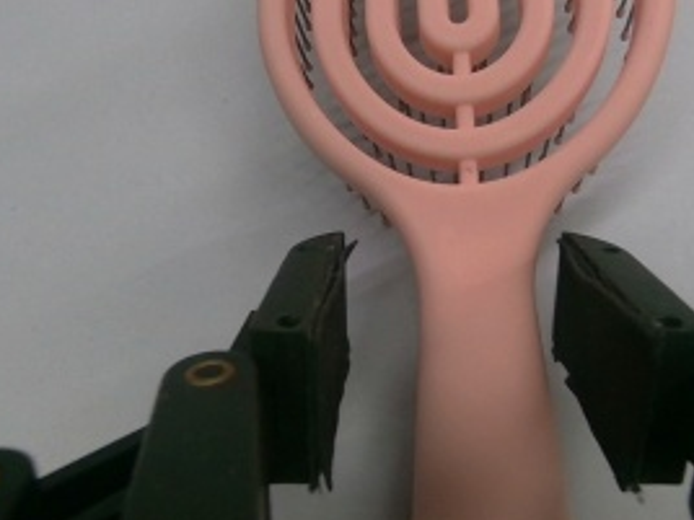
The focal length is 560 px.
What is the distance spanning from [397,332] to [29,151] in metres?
0.096

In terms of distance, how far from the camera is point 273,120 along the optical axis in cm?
13.2

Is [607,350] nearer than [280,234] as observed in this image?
Yes

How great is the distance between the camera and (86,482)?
65 millimetres

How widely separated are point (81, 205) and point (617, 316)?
0.114 meters

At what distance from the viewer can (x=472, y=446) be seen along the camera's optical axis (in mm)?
86

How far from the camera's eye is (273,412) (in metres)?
0.073

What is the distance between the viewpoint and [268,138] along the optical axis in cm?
13.1

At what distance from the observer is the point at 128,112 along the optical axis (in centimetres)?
13.7

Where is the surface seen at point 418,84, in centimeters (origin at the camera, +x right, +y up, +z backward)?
(1.3, 3.1, -9.8)

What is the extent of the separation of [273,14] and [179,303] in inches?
2.43

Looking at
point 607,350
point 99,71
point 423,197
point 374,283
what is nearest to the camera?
point 607,350

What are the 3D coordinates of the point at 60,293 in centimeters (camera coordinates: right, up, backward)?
(-6.1, -0.7, -12.6)

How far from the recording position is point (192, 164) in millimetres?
131

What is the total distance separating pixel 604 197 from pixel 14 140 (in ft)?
0.448

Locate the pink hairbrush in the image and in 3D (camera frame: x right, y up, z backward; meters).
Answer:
[470, 195], at (0.022, 0.011, -0.097)

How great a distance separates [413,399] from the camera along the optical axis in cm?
11.2

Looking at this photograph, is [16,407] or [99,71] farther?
[99,71]
